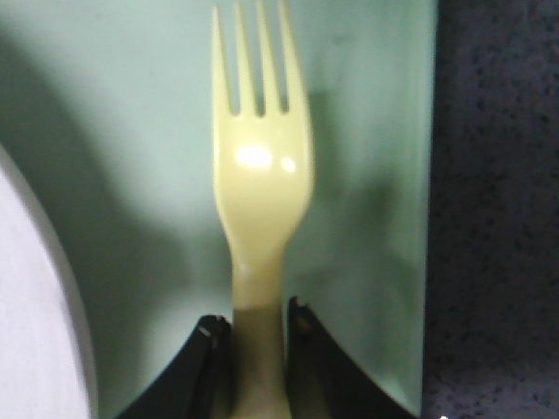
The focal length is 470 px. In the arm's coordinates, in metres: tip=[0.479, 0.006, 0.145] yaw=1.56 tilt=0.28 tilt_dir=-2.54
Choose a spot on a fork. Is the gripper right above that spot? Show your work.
Fork: at (264, 163)
Spot straight below the gripper: (259, 349)
Offset right in the picture ~ 0.002 m
Offset up in the picture ~ 0.045 m
Picture right, in the arm's axes = (cos(yaw), sin(yaw)) = (cos(1.56), sin(1.56)) = (0.011, 1.000)
Picture up, in the arm's axes = (-sin(yaw), cos(yaw)) = (-1.000, 0.011)
Move = offset right * picture right + offset up * picture up = 0.002 * (0.011, 1.000) + 0.045 * (-1.000, 0.011) = (-0.045, 0.002) m
Goal = tip + move = (0.479, 0.006) + (-0.045, 0.002) = (0.434, 0.008) m
Distance to move = sqrt((-0.045)**2 + 0.002**2) = 0.045 m
Lined up (within 0.02 m)? 0.045 >= 0.02, so no
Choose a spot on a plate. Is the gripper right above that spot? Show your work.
Plate: at (20, 398)
Spot straight below the gripper: (259, 349)
Offset right in the picture ~ -0.083 m
Offset up in the picture ~ -0.030 m
Picture right, in the arm's axes = (cos(yaw), sin(yaw)) = (cos(1.56), sin(1.56)) = (0.011, 1.000)
Picture up, in the arm's axes = (-sin(yaw), cos(yaw)) = (-1.000, 0.011)
Move = offset right * picture right + offset up * picture up = -0.083 * (0.011, 1.000) + (-0.030) * (-1.000, 0.011) = (0.029, -0.083) m
Goal = tip + move = (0.479, 0.006) + (0.029, -0.083) = (0.508, -0.077) m
Distance to move = sqrt(0.029**2 + (-0.083)**2) = 0.088 m
Lined up (within 0.02 m)? 0.088 >= 0.02, so no
